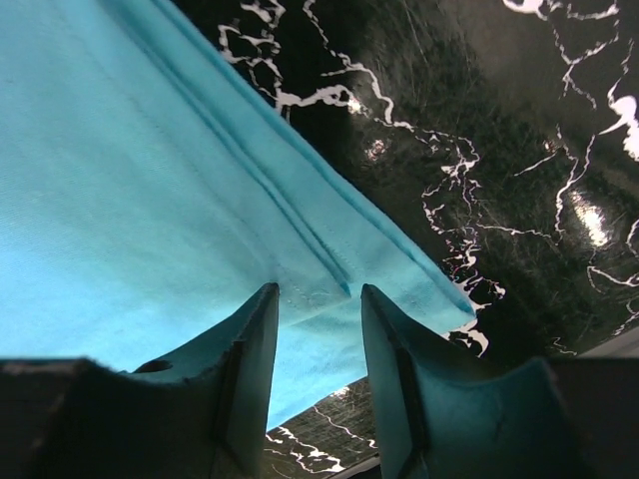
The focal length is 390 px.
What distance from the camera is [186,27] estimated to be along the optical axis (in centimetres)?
9.9

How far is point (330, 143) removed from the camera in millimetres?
126

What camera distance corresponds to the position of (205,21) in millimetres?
101

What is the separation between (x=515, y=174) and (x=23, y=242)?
0.567ft

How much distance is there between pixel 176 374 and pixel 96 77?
0.083m

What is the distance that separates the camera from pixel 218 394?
67mm

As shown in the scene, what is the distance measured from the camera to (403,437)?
0.245 feet

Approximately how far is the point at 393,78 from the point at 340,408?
7.00 inches

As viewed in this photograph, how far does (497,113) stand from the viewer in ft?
0.417

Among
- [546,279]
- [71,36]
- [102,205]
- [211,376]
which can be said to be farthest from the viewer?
[546,279]

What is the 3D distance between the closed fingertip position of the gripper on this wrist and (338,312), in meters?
0.025

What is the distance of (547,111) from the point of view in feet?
0.424

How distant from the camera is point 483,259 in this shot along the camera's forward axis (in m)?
0.166

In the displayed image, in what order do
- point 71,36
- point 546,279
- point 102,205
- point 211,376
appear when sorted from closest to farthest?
point 211,376 < point 71,36 < point 102,205 < point 546,279

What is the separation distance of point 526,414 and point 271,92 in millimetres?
104

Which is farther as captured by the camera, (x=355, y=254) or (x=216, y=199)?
(x=355, y=254)

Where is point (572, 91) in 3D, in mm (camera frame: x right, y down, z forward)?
(81, -50, 126)

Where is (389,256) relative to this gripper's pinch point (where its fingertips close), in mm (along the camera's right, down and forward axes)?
(28, -14, 5)

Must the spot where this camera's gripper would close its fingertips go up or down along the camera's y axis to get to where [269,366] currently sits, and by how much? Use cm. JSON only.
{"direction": "down", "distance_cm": 2.0}

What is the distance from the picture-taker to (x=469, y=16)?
0.109m

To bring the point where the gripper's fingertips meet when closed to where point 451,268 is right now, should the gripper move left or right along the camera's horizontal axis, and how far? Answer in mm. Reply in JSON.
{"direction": "right", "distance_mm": 56}

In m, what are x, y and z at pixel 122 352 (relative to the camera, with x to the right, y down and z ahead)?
(-0.086, 0.046, 0.165)

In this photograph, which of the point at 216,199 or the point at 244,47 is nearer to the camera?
the point at 244,47

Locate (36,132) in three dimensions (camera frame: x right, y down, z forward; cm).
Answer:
(-8.1, -3.1, 10.9)

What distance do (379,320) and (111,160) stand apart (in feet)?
0.300

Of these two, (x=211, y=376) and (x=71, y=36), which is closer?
(x=211, y=376)
